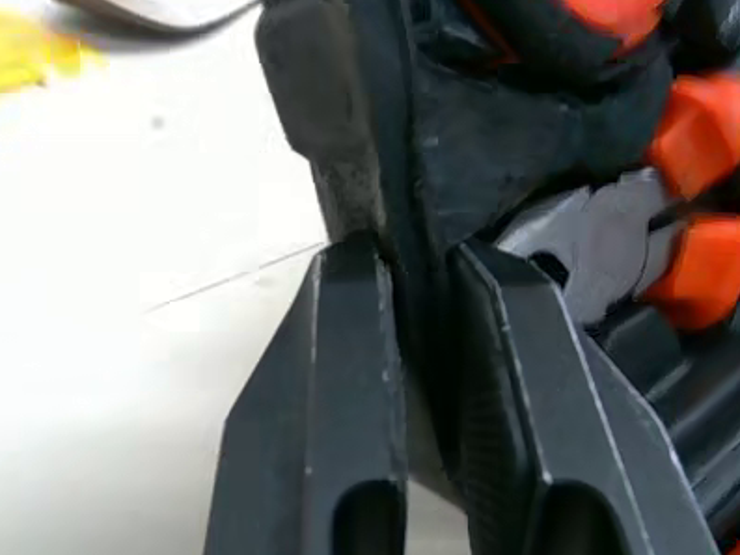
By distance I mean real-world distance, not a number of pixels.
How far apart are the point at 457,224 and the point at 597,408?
1.32 inches

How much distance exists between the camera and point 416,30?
0.086 metres

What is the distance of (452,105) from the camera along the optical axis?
3.55 inches

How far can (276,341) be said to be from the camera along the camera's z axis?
7.0cm

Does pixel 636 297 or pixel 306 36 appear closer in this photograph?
pixel 306 36

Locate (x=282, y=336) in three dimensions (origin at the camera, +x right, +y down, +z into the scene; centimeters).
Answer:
(-0.8, 0.6, 7.1)

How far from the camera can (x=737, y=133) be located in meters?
0.118

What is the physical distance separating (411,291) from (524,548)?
33mm

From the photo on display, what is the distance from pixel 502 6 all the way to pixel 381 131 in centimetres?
2.3

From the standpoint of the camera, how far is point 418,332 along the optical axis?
87 mm

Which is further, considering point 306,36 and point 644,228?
point 644,228

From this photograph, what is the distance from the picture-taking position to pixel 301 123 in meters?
0.087

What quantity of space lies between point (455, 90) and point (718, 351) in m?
0.070

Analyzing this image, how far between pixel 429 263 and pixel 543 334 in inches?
0.81

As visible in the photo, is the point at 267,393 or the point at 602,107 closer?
the point at 267,393

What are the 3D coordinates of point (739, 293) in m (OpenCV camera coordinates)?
(0.062, 0.003, 0.123)

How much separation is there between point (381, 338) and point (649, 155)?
0.071 m

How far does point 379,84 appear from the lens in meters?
0.080

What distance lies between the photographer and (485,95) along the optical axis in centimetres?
9.4

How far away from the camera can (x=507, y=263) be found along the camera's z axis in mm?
83

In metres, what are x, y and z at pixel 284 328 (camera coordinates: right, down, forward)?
(-0.008, 0.005, 0.072)
